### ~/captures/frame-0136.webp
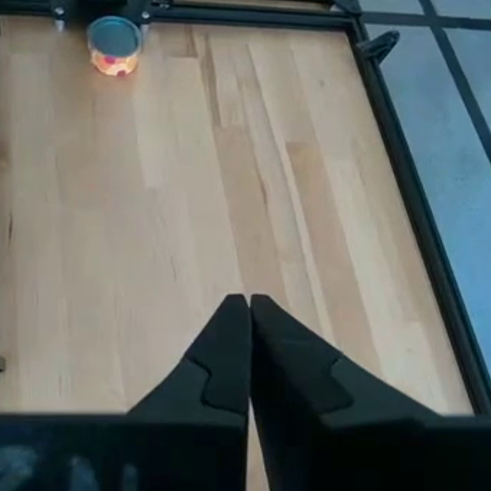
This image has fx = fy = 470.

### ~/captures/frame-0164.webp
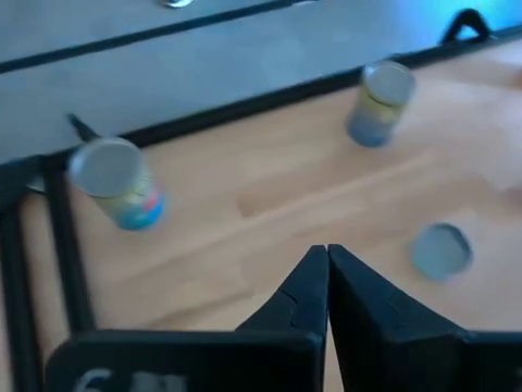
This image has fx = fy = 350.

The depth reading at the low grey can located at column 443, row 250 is 16.7 inches.
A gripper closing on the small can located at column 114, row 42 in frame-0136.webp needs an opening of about 2.5 inches.
